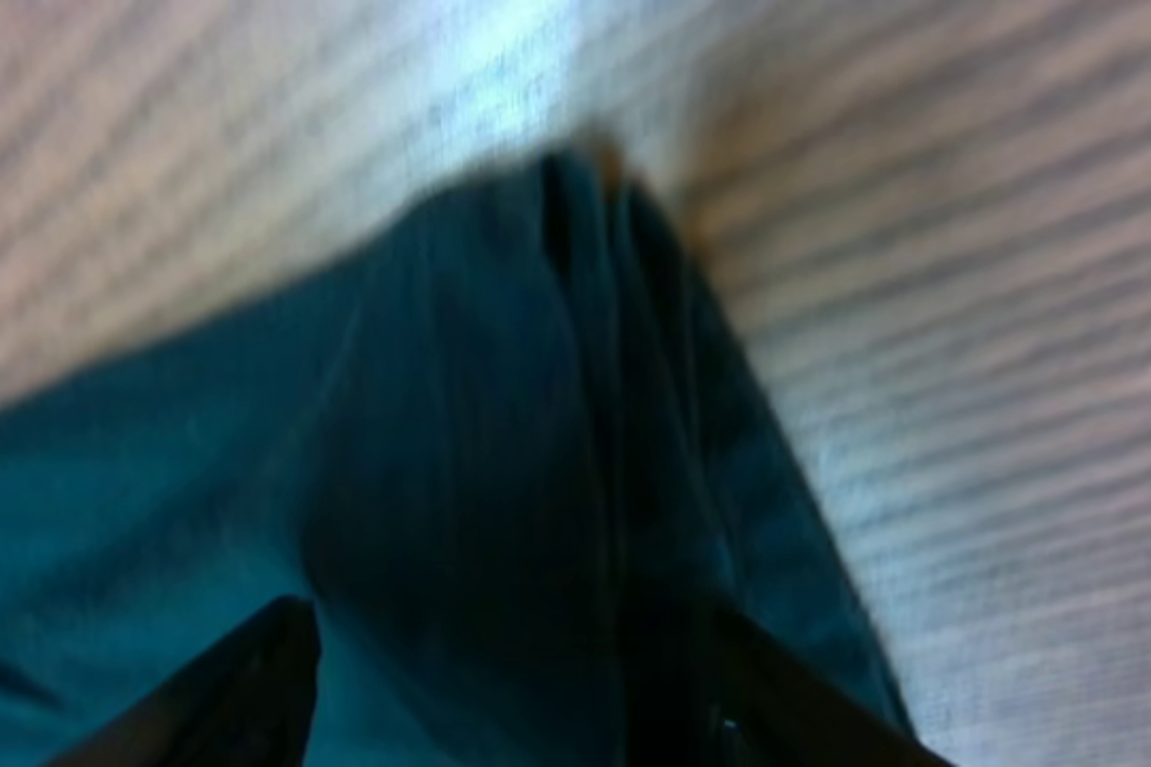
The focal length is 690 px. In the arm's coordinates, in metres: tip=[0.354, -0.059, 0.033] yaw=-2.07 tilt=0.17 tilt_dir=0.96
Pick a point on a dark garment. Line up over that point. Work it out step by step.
Dark garment: at (452, 446)
Spot straight below the gripper: (530, 492)
Error right in the picture ≈ -0.015 m
Error up in the picture ≈ 0.008 m
Picture right, in the arm's axes = (cos(yaw), sin(yaw)) = (cos(-2.07), sin(-2.07)) = (-0.479, -0.878)
Picture up, in the arm's axes = (-sin(yaw), cos(yaw)) = (0.878, -0.479)
Move = error right × picture right + error up × picture up = -0.015 × (-0.479, -0.878) + 0.008 × (0.878, -0.479) = (0.014, 0.009) m
Goal = tip + move = (0.354, -0.059) + (0.014, 0.009) = (0.368, -0.050) m
Distance to move = √(0.014² + 0.009²) = 0.017 m
Lined up already (within 0.02 m)? 0.017 < 0.02, so yes
